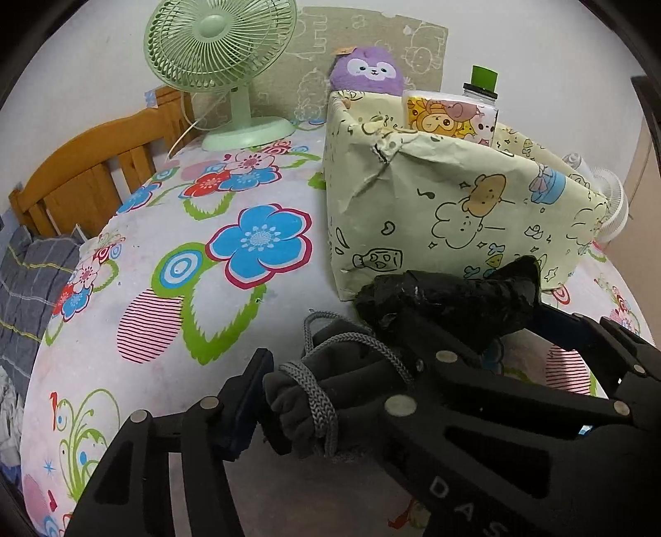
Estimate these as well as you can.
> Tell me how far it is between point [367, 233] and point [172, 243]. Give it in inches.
About 6.9 inches.
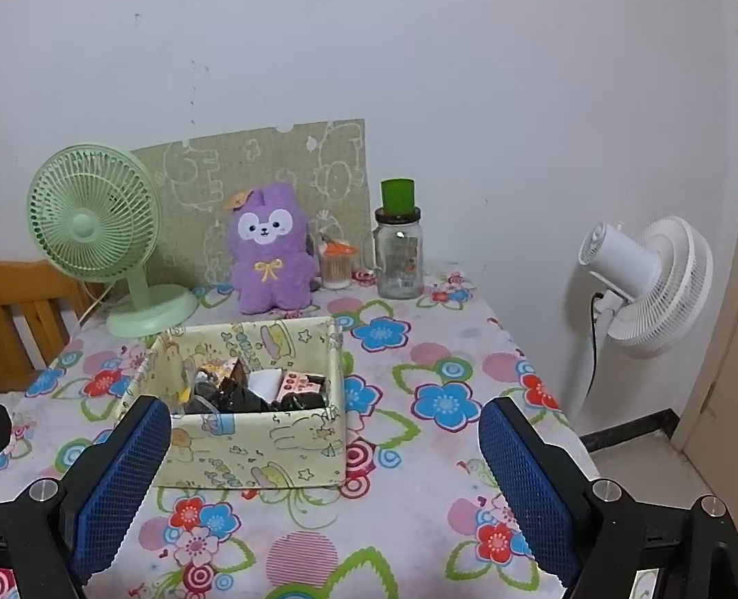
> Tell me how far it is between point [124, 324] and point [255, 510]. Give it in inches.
About 17.9 inches.
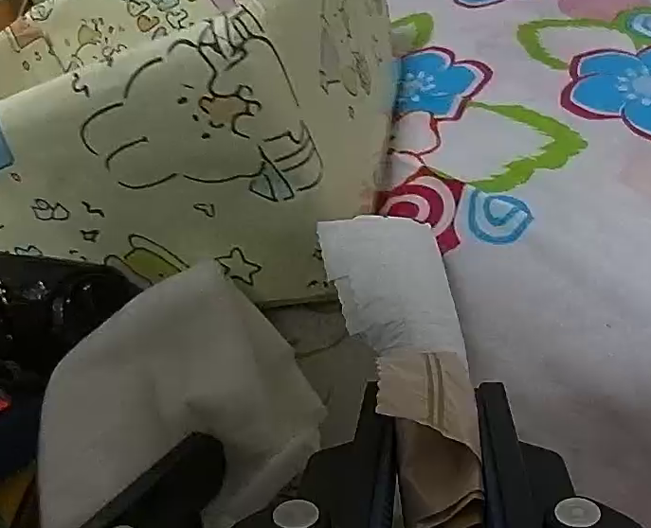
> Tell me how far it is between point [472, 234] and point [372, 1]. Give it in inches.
About 4.5 inches.
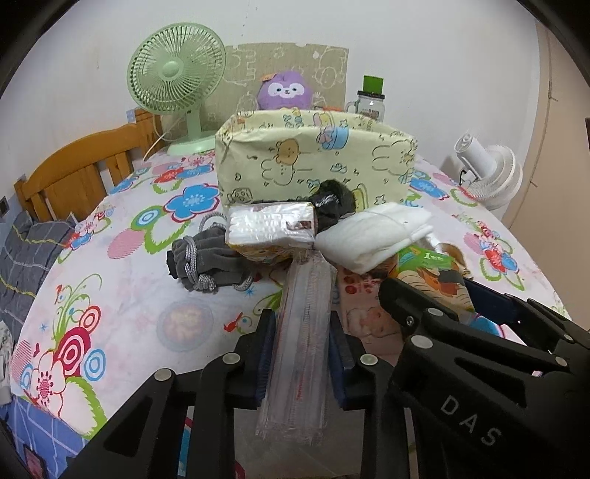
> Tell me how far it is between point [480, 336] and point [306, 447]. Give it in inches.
About 4.1 inches.
